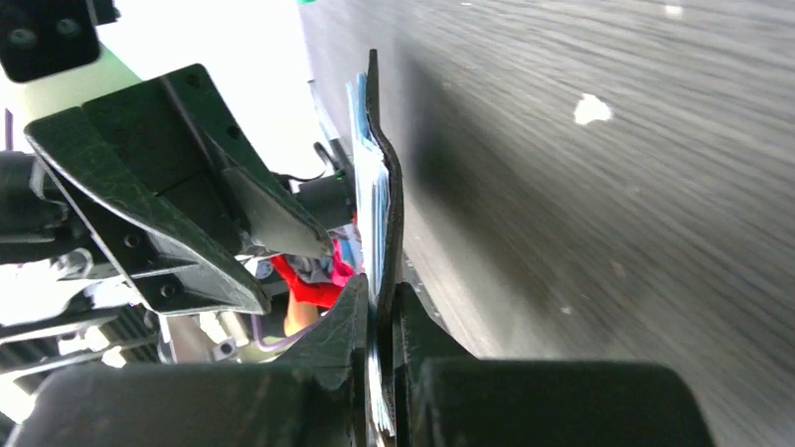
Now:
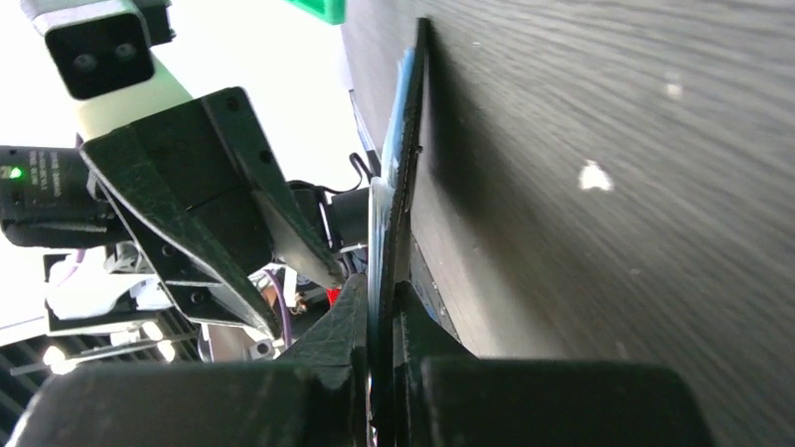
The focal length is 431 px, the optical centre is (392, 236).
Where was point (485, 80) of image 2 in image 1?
[474, 39]
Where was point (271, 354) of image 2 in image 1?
[235, 354]
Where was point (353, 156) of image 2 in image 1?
[316, 145]
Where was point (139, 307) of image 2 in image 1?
[96, 306]
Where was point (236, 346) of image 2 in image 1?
[198, 347]
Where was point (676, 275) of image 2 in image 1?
[674, 183]
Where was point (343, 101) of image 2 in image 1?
[302, 92]
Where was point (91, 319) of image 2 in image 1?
[41, 323]
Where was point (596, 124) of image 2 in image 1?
[595, 59]
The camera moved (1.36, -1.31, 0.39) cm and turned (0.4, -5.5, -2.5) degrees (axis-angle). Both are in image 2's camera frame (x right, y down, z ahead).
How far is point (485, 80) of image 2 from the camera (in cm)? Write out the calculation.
In image 1: (474, 39)
Lens distortion: small
Corrected for the turn = (474, 39) rotated by (-0.4, 5.5, 2.5) degrees = (526, 43)
Shift in x = 526 − 485 = 41 px
Pixels from centre = 526 − 392 = 134 px
Depth = (focal length × move right − pixels from centre × move ahead) ÷ shift = (431 × 1.36 − 134 × 0.39) ÷ 41 = (586.16 − 52.26) ÷ 41 = 533.9 ÷ 41 = 13.0 cm
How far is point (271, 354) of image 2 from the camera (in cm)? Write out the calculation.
In image 1: (235, 354)
Lens distortion: small
Corrected for the turn = (235, 354) rotated by (-0.4, 5.5, 2.5) degrees = (275, 348)
Shift in y = 348 − 354 = -6 px, too small to triangulate
Depth ≈ 99.4 cm
